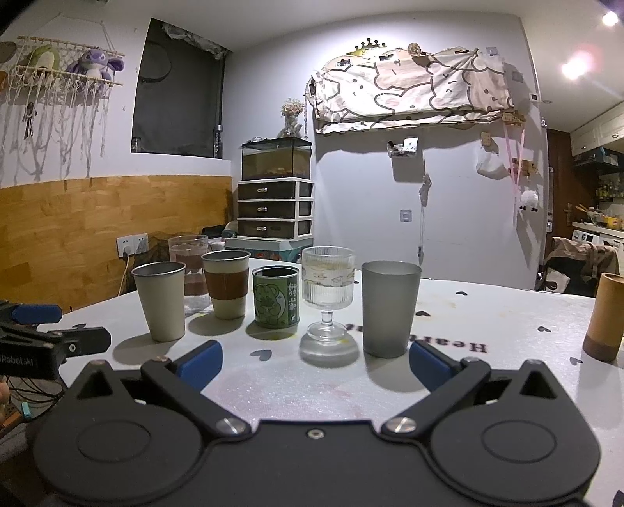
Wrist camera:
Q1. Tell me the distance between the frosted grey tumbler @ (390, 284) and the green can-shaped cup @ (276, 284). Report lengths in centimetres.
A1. It comes to 17.1 cm.

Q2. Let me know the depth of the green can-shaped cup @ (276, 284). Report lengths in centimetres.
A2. The depth is 41.7 cm.

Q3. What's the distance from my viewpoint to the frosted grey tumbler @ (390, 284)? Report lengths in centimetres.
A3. About 32.3 cm from the camera.

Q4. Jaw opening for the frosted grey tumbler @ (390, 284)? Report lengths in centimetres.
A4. Roughly 6.4 cm.

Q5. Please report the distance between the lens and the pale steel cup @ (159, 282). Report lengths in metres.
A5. I'd estimate 0.344 m.

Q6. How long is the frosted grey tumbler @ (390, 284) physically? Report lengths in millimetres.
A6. It measures roughly 124 mm.

